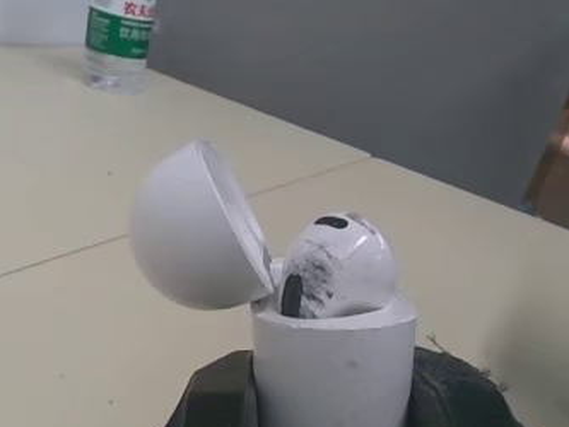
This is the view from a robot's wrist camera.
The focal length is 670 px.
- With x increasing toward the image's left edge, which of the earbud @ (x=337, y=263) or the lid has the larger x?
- The lid.
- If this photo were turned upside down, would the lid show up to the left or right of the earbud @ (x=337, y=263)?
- Right.
